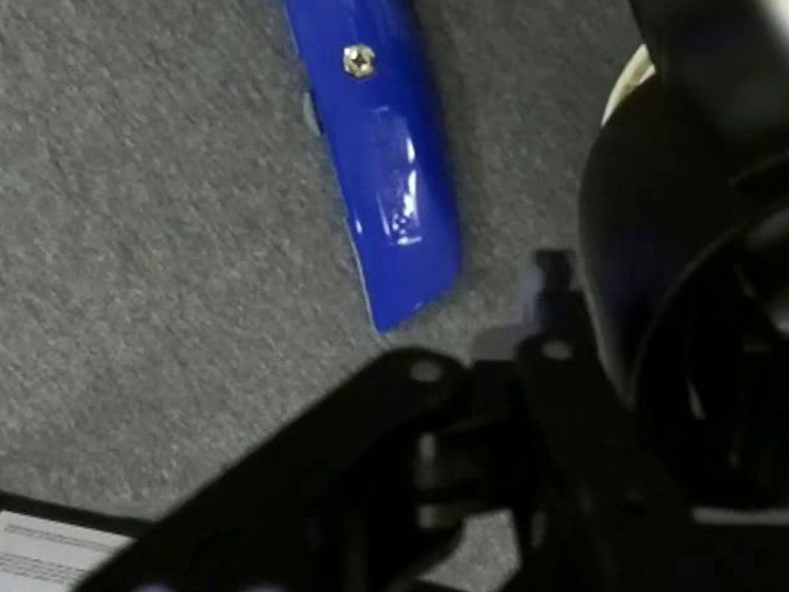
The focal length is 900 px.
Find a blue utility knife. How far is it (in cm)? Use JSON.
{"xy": [366, 89], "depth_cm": 25.1}
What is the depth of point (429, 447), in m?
0.111
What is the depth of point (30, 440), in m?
0.310
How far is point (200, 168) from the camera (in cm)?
27.3
